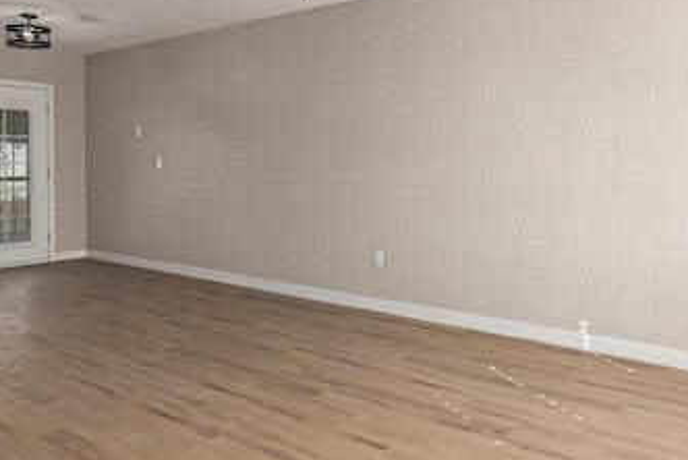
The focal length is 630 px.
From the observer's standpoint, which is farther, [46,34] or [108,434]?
[46,34]

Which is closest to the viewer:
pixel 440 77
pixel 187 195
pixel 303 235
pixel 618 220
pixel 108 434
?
pixel 108 434

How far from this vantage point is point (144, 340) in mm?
4619

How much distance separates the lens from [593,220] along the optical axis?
13.6ft

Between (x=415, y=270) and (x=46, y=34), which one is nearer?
(x=415, y=270)

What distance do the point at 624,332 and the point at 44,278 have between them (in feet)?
19.2

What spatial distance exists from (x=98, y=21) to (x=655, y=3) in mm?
5109

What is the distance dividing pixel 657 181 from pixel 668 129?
33 centimetres

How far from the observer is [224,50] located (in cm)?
645

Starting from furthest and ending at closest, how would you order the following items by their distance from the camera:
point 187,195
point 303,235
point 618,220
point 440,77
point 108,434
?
point 187,195 → point 303,235 → point 440,77 → point 618,220 → point 108,434

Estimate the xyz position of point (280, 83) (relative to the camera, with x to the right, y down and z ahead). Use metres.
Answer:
(-0.61, -1.43, 5.96)

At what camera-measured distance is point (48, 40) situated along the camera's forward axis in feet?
20.3

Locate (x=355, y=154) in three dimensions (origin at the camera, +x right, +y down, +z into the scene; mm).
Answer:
(104, -675, 5435)

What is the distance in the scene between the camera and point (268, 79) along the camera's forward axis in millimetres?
6070

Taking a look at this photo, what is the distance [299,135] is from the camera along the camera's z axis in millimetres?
5854

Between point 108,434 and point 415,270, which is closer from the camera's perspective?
point 108,434

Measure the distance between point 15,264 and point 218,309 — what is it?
3635 mm

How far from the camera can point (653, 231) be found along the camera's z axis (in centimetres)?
391

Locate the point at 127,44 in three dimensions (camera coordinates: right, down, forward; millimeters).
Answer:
(-2612, -2255, 7435)

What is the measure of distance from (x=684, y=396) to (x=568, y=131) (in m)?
1.77

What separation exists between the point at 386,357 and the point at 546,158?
1.75 meters

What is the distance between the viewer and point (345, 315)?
527 centimetres

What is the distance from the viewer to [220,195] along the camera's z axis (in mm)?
6647
